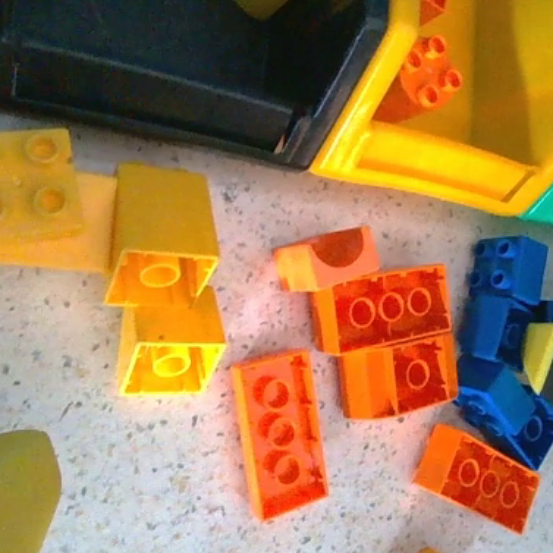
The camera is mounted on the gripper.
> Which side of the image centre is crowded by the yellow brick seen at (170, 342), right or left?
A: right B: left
B
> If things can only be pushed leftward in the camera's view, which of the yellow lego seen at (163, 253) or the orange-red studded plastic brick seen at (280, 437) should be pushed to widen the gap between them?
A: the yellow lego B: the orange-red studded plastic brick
A
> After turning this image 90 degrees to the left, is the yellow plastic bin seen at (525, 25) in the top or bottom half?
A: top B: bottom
A
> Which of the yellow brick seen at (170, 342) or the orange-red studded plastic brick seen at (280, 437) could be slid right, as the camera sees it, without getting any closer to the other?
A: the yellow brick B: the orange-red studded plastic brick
B
